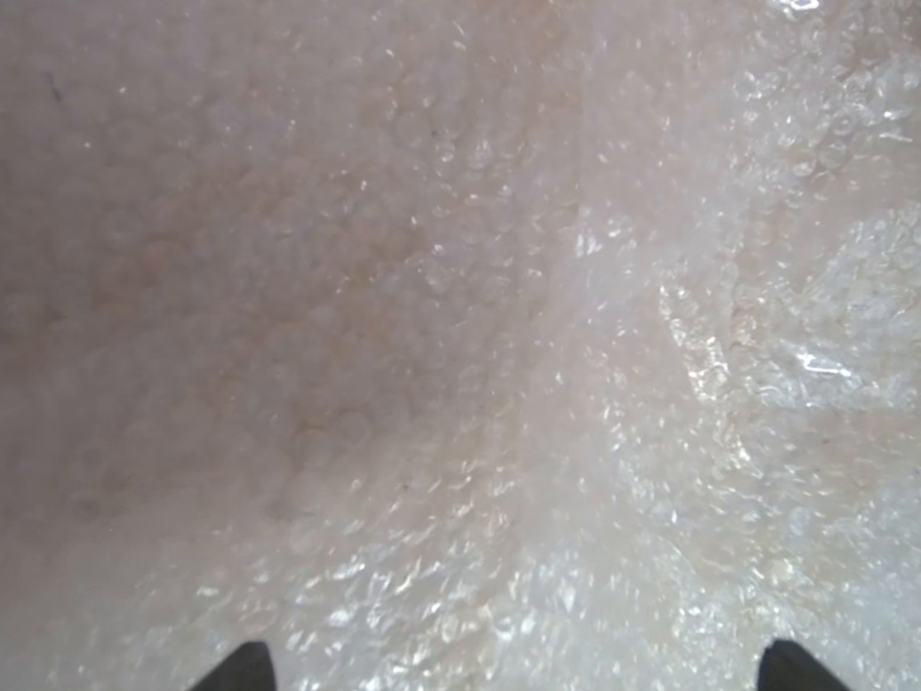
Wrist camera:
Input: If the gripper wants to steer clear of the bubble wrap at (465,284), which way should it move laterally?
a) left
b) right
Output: b) right
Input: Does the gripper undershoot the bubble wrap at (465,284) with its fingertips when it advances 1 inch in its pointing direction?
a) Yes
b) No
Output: a) Yes
